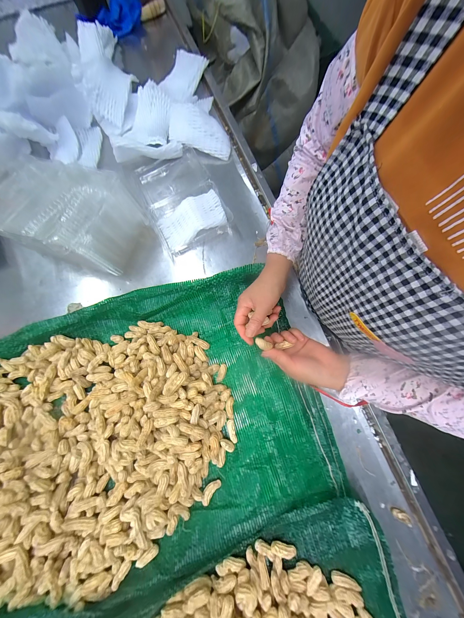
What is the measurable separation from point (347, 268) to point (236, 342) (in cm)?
26.8

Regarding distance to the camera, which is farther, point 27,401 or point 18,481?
point 27,401

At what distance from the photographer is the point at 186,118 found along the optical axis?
487 mm

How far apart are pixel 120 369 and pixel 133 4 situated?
1.009m

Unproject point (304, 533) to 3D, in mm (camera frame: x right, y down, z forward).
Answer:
(126, 389, 350)

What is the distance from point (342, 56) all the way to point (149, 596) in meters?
0.778

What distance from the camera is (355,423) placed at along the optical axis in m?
0.392

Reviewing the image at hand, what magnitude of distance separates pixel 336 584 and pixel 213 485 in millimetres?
251

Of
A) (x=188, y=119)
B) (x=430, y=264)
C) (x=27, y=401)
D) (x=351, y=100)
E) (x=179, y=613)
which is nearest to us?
(x=430, y=264)

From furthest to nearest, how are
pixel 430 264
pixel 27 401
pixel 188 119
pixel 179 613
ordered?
pixel 188 119
pixel 27 401
pixel 179 613
pixel 430 264

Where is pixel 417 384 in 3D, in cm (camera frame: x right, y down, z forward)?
(24.4, 10.0, 26.5)

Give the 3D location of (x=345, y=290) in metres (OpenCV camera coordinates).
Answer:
(0.130, -0.021, 0.230)

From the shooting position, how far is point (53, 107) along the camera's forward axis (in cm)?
47.8

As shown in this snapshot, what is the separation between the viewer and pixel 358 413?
1.295 feet

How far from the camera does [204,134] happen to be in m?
0.503

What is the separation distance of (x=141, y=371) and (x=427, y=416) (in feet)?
1.424

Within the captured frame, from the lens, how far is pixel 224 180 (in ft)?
1.698

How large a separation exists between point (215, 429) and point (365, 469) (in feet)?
0.950

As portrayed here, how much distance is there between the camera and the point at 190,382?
369 millimetres

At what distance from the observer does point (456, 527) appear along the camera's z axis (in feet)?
3.587

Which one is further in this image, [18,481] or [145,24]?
[145,24]

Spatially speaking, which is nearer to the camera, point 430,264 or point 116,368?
point 430,264

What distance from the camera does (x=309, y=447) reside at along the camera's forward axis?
1.253 feet
